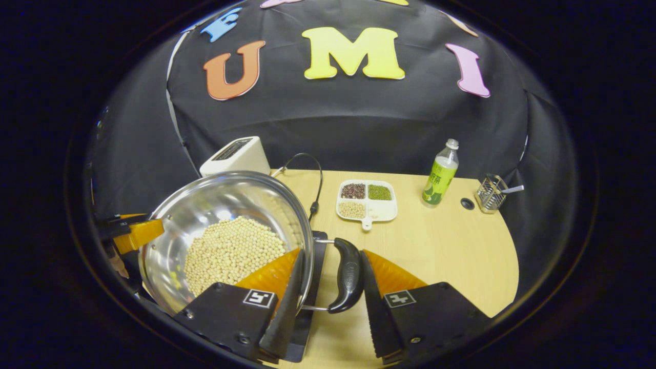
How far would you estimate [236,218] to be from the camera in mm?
227

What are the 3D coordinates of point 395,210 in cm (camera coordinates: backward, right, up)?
(-38.4, 16.5, -6.3)

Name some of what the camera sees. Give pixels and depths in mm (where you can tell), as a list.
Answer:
- cooktop (313, 256)
- wire holder (489, 193)
- wooden table (436, 246): 299 mm
- green bottle (439, 174): 329 mm

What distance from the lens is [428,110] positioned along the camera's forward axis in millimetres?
463

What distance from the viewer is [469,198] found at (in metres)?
0.402

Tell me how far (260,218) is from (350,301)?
0.593ft

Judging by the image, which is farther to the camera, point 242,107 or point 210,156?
point 210,156

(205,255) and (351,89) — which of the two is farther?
(351,89)

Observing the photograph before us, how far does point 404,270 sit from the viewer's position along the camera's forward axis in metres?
0.097

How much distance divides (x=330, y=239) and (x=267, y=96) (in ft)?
1.963

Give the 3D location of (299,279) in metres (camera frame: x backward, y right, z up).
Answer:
(-0.100, -0.021, -0.074)

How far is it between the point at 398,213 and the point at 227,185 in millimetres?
385

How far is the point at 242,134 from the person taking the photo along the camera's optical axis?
59.9cm

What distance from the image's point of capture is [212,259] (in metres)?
0.169

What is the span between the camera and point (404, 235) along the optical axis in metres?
0.339

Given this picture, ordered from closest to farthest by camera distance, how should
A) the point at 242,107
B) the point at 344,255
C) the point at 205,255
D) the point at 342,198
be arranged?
the point at 344,255 → the point at 205,255 → the point at 342,198 → the point at 242,107

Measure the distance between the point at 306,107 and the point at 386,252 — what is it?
0.575 metres

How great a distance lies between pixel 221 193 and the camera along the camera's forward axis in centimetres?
21.6
